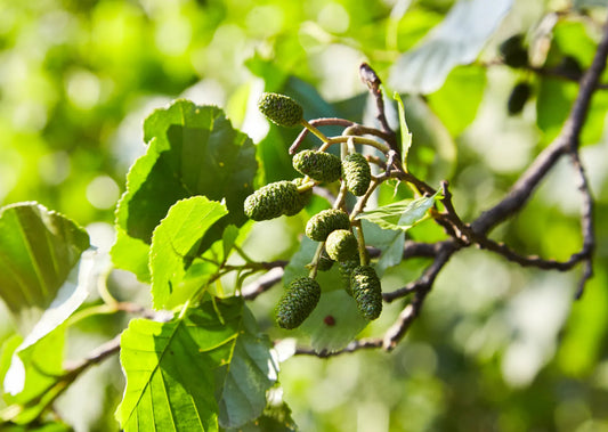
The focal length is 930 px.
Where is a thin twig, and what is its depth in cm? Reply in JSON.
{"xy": [379, 103], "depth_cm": 32.0}
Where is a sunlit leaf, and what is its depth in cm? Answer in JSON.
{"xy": [186, 171], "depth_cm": 32.8}
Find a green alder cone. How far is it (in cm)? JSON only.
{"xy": [366, 291], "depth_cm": 27.7}
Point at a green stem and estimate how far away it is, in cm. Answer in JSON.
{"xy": [356, 141], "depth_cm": 29.6}
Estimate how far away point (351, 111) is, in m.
0.419
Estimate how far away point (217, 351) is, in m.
0.323
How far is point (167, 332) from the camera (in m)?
0.313
